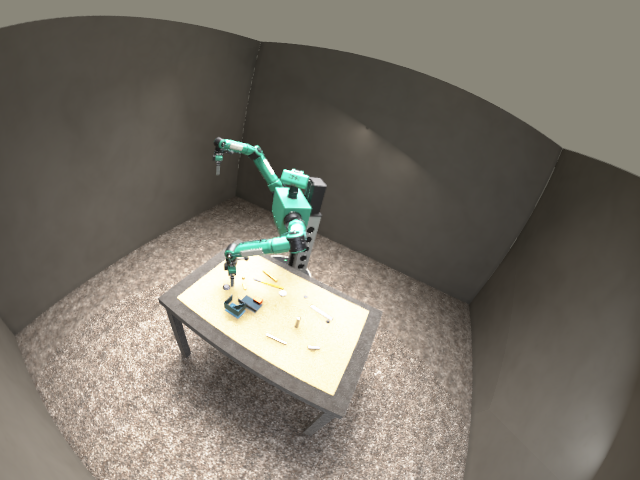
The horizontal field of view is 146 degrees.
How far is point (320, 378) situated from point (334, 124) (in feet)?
8.572

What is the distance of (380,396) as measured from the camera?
1751 millimetres

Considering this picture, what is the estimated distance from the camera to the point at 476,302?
2.807 m

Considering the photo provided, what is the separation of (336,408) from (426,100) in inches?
109.28

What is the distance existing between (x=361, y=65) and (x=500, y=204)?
2209 mm

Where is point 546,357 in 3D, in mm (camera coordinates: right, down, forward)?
(1666, 864, 1155)

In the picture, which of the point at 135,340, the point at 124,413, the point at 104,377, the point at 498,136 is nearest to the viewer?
the point at 124,413

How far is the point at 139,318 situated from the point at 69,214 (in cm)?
113.7

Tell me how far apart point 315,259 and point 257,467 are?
2319 millimetres

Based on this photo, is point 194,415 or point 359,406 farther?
point 359,406

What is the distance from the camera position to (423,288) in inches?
121.16

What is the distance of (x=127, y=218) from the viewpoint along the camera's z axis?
2071 mm

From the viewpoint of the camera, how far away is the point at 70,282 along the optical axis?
60.94 inches

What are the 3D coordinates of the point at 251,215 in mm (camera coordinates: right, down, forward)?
(-982, -351, 3489)

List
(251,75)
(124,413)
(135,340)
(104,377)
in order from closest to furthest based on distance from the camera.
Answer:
1. (124,413)
2. (104,377)
3. (135,340)
4. (251,75)

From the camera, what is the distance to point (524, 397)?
115.1cm

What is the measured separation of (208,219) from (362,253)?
2.146m

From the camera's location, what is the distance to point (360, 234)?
324.9cm

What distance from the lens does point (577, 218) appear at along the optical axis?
4.317 feet

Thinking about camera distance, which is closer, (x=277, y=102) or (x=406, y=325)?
(x=406, y=325)

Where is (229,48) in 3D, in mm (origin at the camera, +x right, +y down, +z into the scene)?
(-1051, -2224, 2178)

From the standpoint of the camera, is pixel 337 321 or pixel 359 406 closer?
pixel 337 321

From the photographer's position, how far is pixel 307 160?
3.080 m
